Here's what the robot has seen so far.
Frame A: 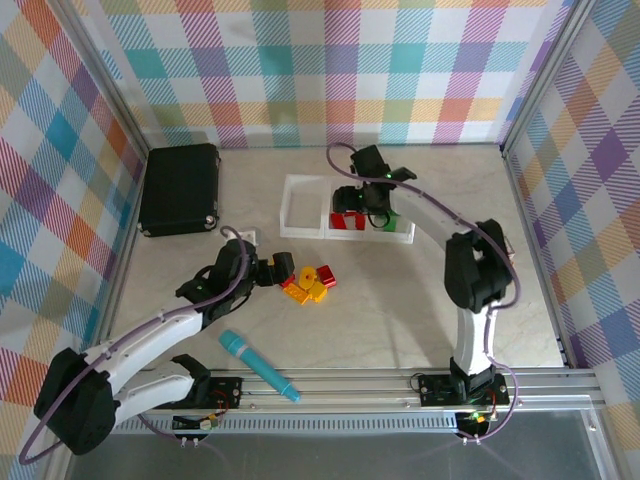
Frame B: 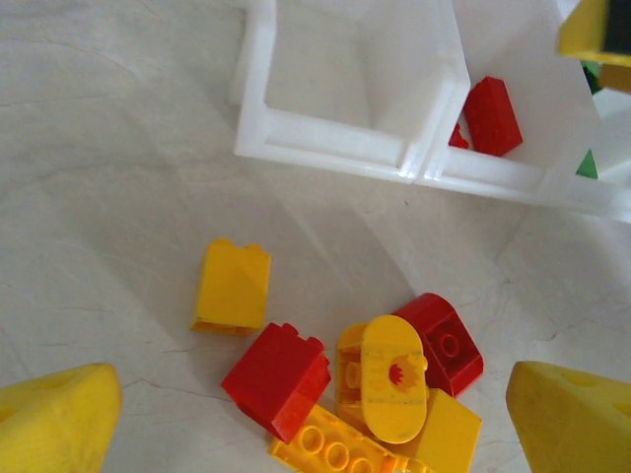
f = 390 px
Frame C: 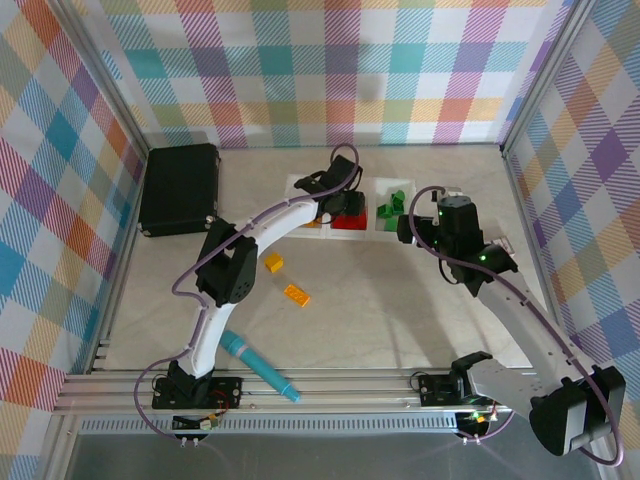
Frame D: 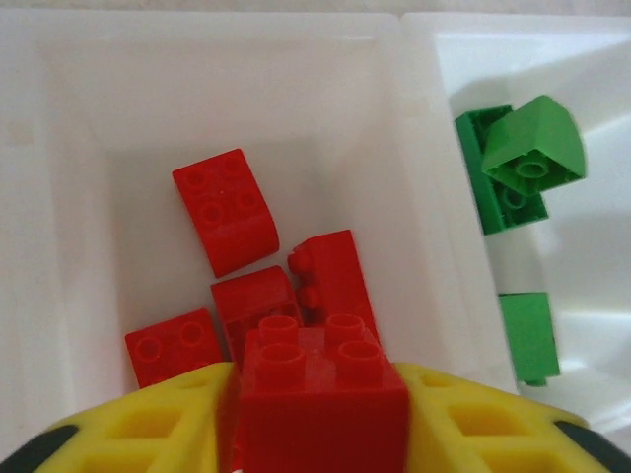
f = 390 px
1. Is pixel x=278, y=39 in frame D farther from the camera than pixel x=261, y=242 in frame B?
Nope.
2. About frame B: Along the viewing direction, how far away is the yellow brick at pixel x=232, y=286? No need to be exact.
Approx. 185 millimetres.
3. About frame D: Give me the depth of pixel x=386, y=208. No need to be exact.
Approx. 137 millimetres.
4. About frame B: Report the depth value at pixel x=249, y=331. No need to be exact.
Approx. 194 millimetres.
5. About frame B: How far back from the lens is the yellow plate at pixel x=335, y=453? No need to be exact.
Approx. 196 millimetres.
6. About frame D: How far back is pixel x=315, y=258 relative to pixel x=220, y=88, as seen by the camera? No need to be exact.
Approx. 29 millimetres.
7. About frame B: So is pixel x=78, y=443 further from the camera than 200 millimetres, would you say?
Nope.
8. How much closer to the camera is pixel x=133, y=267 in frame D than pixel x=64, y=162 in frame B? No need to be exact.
39 millimetres.
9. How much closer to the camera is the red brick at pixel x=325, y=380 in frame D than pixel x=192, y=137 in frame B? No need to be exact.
167 millimetres.
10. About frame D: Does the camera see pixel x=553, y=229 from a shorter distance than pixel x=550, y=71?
Nope.
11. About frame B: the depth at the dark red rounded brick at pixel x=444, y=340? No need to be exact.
Approx. 233 millimetres.
